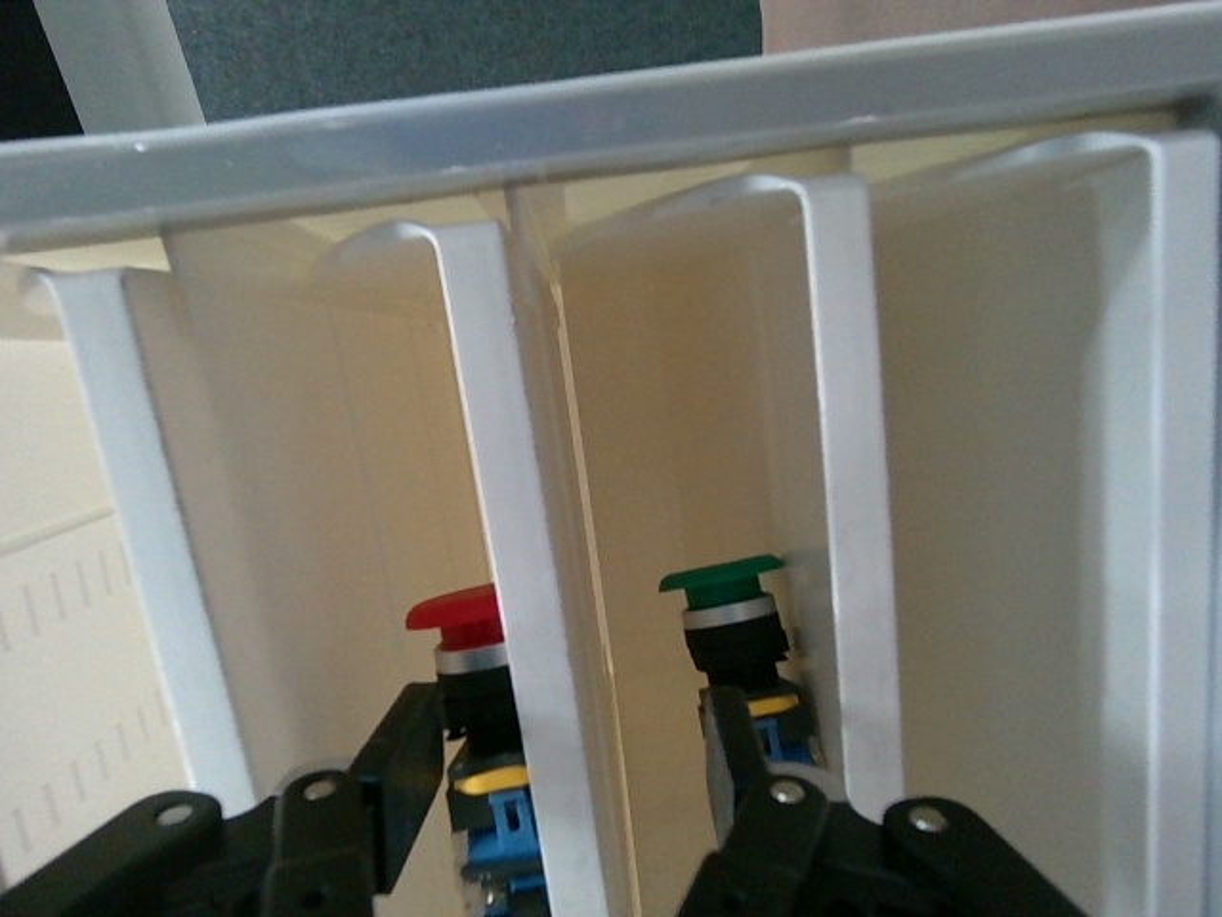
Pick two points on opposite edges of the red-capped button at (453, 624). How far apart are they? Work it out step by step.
Physical size: about 1.4 cm
Edges: (447, 594), (459, 650)
Size in the image = sqrt((459 - 447)^2 + (650 - 594)^2) = 57 px
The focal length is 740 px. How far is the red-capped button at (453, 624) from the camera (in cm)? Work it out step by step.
Depth = focal length * physical size / size in the image = 740 * 1.4 / 57 = 18.2 cm
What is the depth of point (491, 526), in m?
0.14
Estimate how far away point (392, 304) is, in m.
0.25
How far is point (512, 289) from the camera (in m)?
0.13
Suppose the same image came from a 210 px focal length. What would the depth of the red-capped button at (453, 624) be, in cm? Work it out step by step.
Depth = focal length * physical size / size in the image = 210 * 1.4 / 57 = 5.2 cm
